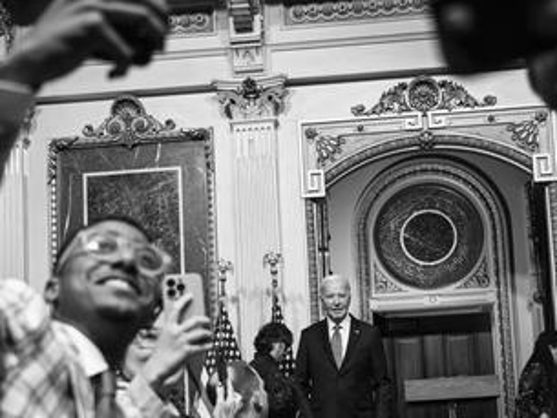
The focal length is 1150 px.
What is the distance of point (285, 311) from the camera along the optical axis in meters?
10.6

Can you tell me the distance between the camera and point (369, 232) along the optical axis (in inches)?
503

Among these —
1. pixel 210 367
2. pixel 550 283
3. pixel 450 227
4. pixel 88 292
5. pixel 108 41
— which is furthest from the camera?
pixel 450 227

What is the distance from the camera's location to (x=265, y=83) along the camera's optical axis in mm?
11096

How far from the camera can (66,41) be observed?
1.36 m

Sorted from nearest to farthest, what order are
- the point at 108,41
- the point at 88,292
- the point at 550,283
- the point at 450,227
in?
the point at 108,41 < the point at 88,292 < the point at 550,283 < the point at 450,227

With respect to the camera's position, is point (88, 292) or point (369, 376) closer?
point (88, 292)

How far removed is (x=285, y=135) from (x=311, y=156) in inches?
12.6

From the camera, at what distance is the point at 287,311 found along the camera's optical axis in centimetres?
1060

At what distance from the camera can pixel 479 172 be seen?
12.5 meters

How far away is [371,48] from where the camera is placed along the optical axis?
36.7ft

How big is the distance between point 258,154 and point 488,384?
303 centimetres

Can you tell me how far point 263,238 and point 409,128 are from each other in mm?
1765

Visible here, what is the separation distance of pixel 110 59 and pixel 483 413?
492 inches

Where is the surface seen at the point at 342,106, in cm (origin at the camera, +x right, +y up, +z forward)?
(62, 99, 1116)

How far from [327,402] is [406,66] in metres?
3.66

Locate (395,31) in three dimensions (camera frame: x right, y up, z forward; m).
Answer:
(1.13, 1.71, 11.20)

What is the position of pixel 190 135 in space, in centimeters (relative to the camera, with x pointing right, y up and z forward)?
(-84, 70, 1109)

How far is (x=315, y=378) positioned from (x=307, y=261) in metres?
1.78

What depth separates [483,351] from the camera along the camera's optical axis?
44.4ft

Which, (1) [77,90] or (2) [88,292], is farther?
(1) [77,90]

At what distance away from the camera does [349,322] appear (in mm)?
9475

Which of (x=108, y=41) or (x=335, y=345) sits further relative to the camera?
(x=335, y=345)
